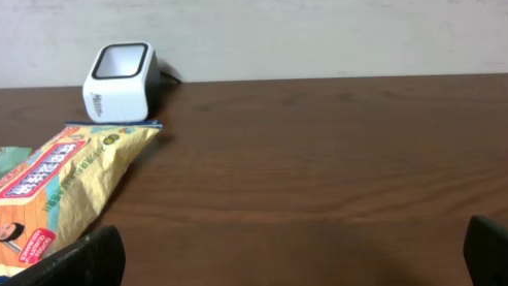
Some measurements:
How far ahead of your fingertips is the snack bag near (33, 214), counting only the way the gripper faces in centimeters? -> 15.1
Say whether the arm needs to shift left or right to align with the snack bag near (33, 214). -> left
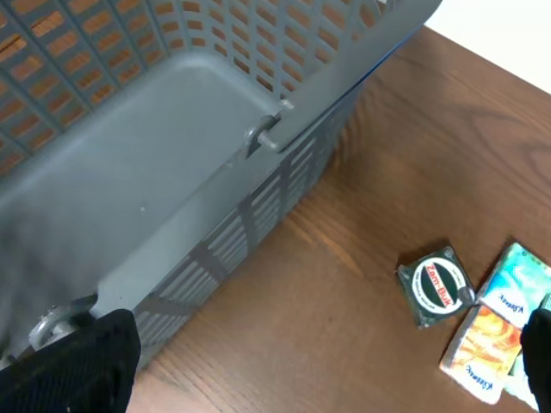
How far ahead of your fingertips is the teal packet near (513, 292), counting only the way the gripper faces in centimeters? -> 24.2
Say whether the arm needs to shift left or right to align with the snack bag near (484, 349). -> right
